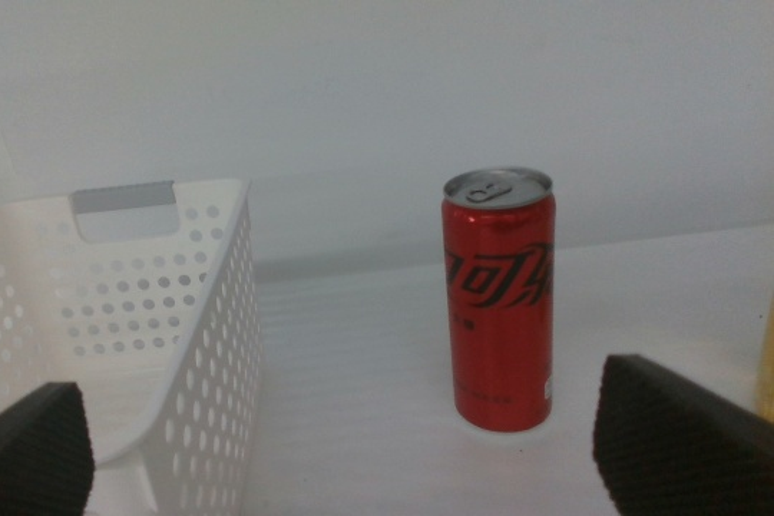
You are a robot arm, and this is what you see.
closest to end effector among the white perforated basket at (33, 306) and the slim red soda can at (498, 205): the slim red soda can
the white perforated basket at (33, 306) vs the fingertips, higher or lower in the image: higher
